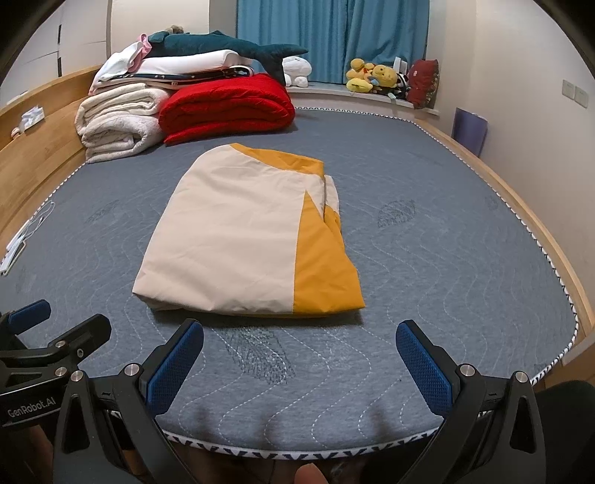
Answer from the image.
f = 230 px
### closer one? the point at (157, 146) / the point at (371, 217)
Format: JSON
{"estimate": "point at (371, 217)"}

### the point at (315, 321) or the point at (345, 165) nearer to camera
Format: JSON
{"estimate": "point at (315, 321)"}

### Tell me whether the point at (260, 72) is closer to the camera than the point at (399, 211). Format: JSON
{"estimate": false}

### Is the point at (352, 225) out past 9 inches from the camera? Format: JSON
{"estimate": true}

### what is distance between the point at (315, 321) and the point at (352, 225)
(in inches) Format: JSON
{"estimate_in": 8.7}

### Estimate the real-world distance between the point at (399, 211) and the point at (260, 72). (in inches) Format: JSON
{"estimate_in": 37.4}

